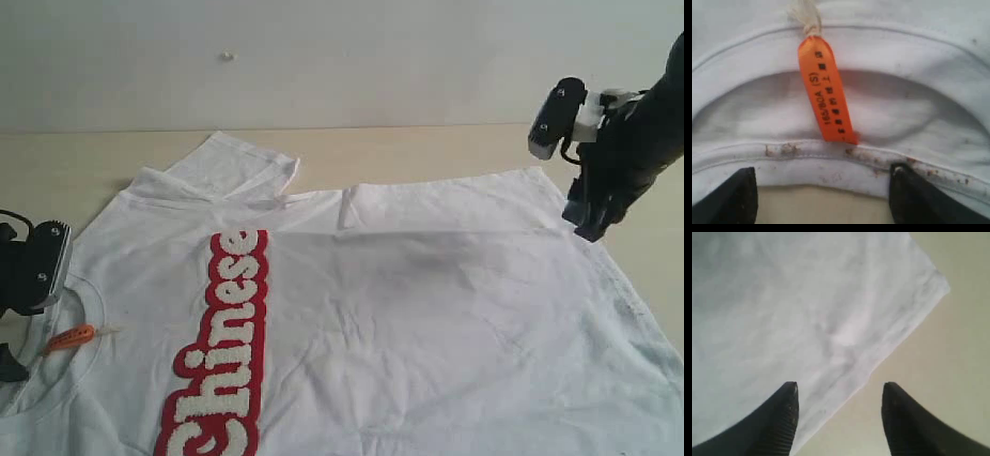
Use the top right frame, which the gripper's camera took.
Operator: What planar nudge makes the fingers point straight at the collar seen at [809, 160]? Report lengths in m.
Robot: left by 0.006 m, up by 0.008 m
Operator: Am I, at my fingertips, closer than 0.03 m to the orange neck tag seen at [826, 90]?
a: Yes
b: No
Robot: b
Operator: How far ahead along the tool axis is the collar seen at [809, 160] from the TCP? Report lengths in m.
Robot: 0.009 m
